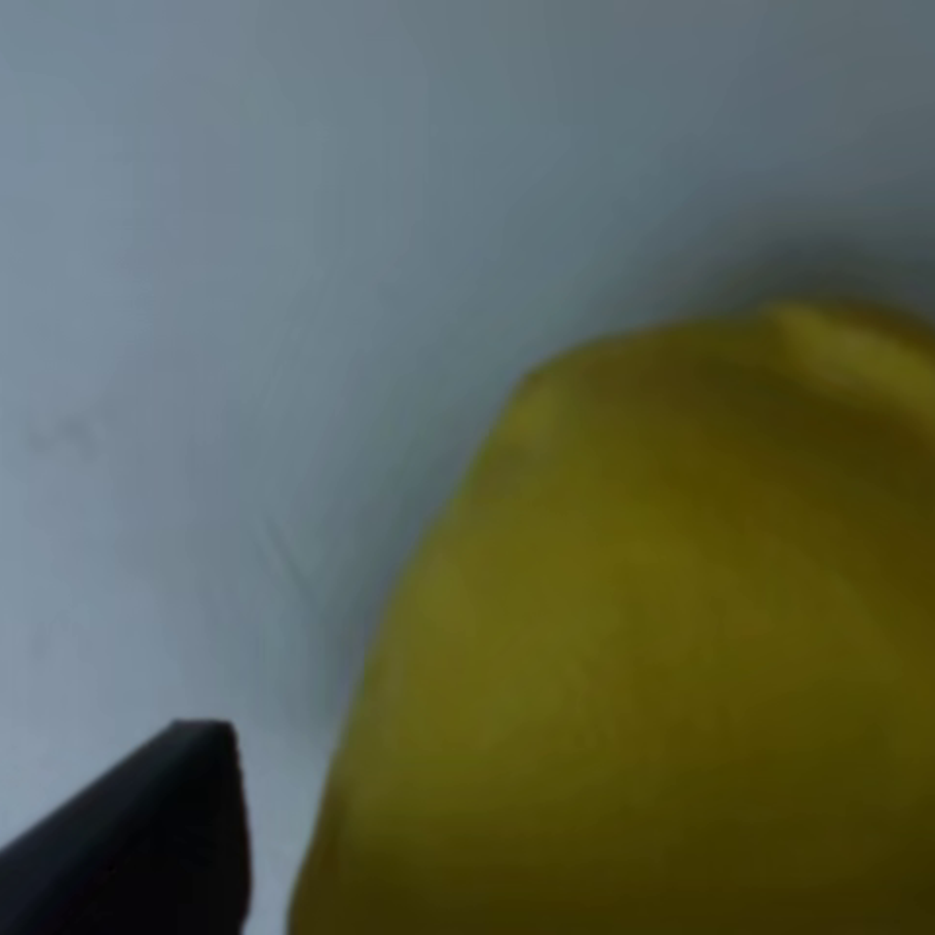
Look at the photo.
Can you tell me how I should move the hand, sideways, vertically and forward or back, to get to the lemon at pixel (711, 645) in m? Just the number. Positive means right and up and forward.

[0.003, 0.029, -0.023]

